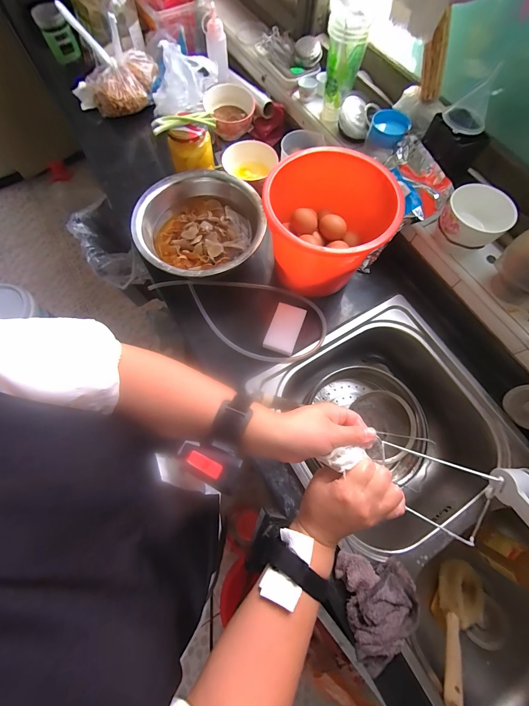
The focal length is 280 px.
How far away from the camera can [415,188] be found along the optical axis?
1.778 feet

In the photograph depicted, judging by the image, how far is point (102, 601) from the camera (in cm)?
17.8

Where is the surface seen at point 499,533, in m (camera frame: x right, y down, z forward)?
(0.447, 0.346, 0.537)

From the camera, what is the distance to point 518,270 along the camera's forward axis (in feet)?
1.506

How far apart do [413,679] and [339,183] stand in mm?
816

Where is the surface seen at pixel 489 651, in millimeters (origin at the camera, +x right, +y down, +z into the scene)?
(443, 589, 552)

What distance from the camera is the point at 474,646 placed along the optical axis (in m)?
0.563

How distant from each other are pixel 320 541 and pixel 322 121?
0.860 meters

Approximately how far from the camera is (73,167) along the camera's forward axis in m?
1.731

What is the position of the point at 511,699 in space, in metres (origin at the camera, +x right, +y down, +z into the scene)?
(0.443, 0.624, 0.504)

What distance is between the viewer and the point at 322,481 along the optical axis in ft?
1.055

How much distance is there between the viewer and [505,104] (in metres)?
0.586

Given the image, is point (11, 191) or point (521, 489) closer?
point (521, 489)

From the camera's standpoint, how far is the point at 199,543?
1.173 feet

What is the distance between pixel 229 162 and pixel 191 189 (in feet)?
0.485

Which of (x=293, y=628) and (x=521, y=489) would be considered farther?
(x=521, y=489)

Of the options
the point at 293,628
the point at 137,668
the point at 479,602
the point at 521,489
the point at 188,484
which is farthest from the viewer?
the point at 479,602

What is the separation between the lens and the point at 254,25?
80.3 centimetres

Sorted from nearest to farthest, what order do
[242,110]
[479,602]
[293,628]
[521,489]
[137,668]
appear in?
1. [137,668]
2. [293,628]
3. [521,489]
4. [479,602]
5. [242,110]

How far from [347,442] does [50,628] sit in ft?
0.887

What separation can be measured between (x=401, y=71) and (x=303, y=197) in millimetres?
379

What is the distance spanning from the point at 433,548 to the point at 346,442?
341 millimetres
